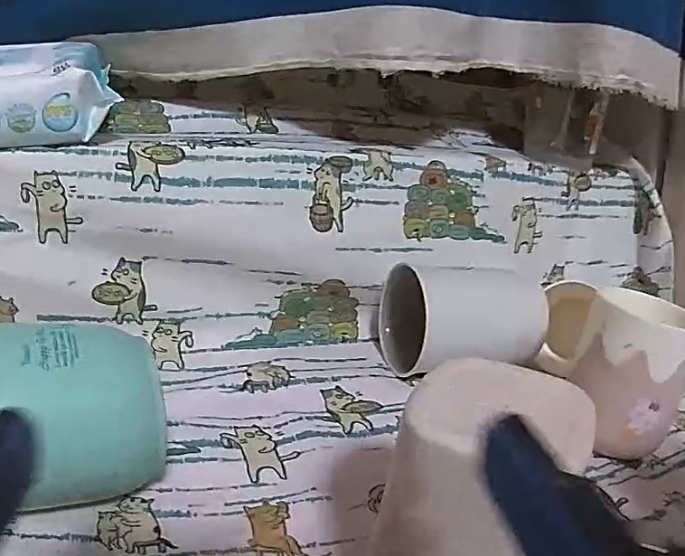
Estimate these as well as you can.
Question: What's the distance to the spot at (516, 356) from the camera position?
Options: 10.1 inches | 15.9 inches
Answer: 15.9 inches

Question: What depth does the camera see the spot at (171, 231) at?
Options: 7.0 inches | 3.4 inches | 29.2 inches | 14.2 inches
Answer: 14.2 inches

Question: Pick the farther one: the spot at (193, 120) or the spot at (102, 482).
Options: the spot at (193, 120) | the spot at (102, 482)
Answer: the spot at (193, 120)

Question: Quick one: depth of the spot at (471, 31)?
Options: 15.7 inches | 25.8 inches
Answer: 15.7 inches

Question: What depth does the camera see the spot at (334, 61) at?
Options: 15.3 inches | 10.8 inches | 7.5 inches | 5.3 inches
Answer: 15.3 inches

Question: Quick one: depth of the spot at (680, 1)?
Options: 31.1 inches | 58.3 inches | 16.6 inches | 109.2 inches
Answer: 16.6 inches

